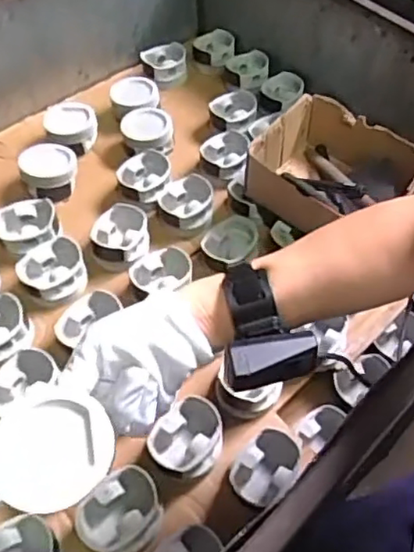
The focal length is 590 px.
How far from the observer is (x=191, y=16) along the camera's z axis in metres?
1.04

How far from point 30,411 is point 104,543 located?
0.830ft

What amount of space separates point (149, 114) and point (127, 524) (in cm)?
56.7

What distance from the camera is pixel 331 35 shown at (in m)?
0.85

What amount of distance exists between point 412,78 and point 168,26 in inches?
19.08

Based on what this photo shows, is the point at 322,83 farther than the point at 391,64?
Yes

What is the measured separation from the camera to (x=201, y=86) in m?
1.07

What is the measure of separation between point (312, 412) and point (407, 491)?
0.23 meters

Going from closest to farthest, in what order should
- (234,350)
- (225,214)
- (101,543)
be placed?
(234,350) < (101,543) < (225,214)

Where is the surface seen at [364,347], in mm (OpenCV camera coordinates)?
(199, 88, 736)

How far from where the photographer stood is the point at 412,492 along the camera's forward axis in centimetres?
47.9

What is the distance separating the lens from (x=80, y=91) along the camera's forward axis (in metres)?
1.03

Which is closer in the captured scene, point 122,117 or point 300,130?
point 300,130

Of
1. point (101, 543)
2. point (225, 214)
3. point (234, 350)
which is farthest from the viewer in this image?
point (225, 214)

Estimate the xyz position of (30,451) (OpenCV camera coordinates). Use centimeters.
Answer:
(-11.1, 11.1, 42.4)

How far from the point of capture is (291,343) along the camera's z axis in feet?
1.49

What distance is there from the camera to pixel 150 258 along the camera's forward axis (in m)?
0.77

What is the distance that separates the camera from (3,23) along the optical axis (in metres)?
0.87

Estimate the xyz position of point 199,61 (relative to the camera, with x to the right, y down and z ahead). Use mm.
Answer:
(-12, -380, 1016)

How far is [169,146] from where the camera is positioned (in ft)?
2.98

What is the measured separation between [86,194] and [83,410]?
0.51 metres

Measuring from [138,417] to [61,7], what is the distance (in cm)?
69.2

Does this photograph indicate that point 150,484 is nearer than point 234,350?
No
